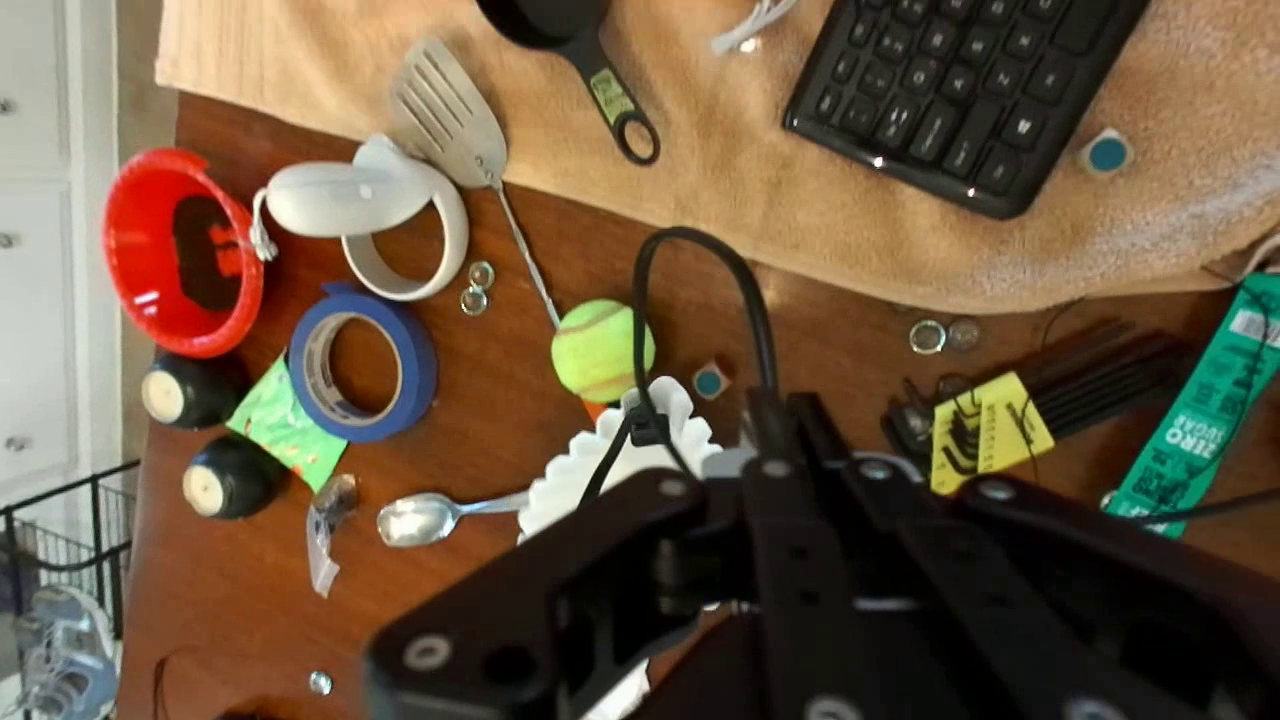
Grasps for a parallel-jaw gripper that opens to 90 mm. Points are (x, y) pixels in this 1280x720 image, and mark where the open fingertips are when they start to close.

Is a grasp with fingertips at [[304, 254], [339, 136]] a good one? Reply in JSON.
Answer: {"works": true}

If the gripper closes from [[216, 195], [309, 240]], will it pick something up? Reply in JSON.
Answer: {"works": false, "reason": "slips"}

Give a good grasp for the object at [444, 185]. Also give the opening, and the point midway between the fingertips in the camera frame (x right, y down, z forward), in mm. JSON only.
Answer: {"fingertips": [[312, 255], [344, 144]], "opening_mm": 70, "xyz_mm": [-184, -94, 427]}

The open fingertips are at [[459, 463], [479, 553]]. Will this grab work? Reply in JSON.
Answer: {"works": false, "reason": "slips"}

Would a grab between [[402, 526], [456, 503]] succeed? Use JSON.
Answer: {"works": false, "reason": "slips"}

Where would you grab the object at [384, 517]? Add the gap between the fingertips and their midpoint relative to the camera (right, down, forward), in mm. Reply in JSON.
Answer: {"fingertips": [[420, 479], [437, 549]], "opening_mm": 58, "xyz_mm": [-166, 117, 563]}

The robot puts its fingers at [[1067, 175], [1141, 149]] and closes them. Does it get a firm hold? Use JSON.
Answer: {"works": true}

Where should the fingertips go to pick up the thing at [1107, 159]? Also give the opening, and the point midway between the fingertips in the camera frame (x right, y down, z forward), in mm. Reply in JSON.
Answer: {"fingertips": [[1099, 195], [1103, 109]], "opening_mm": 42, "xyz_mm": [231, -106, 373]}

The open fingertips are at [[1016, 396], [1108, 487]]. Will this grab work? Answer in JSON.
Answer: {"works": false, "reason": "finger_hits_object"}

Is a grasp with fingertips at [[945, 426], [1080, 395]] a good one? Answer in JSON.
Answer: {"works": false, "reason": "too_narrow"}

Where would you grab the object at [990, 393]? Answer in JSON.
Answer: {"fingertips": [[990, 357], [1044, 460]]}

